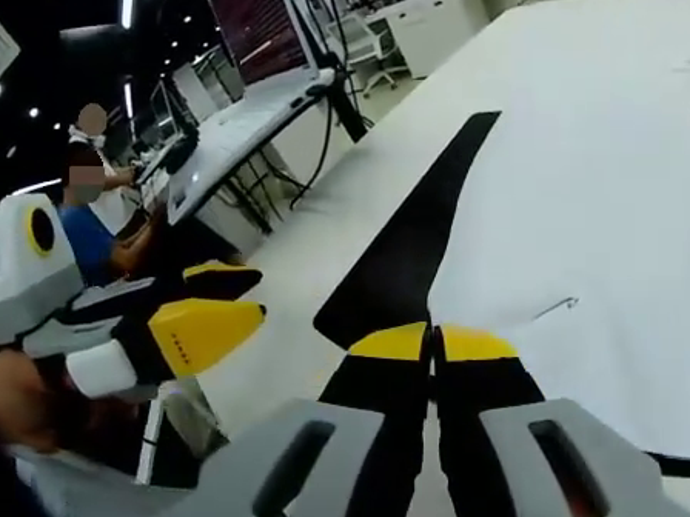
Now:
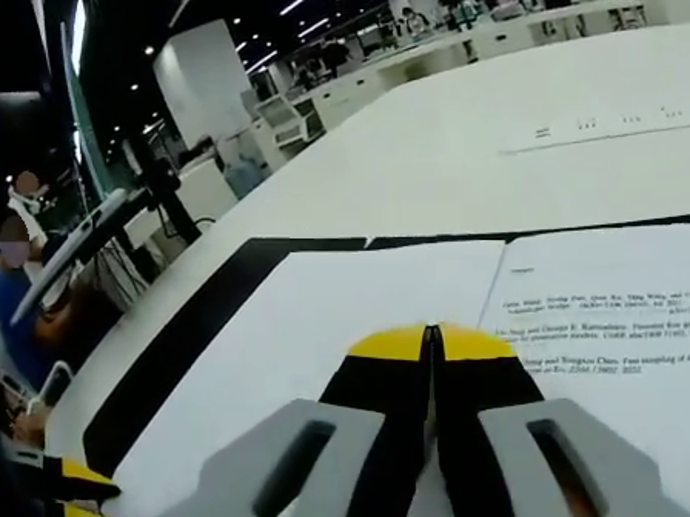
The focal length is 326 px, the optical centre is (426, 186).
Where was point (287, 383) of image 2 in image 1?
[631, 182]
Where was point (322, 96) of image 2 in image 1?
[397, 16]
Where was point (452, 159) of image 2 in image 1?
[636, 69]
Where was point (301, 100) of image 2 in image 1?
[373, 20]
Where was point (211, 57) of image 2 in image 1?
out of view
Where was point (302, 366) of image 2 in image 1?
[635, 172]
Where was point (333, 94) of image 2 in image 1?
[408, 14]
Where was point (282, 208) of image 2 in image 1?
[489, 94]
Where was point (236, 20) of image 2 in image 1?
out of view
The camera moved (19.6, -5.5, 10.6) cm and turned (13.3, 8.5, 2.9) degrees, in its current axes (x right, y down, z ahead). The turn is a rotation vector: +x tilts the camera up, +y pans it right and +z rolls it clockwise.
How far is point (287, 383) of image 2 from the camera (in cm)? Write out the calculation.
In image 1: (631, 182)
Lens distortion: too large to triangulate
Depth ≈ 12.9 cm
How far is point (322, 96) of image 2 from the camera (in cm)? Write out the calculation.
In image 1: (397, 16)
Lens distortion: too large to triangulate
Depth ≈ 260.8 cm
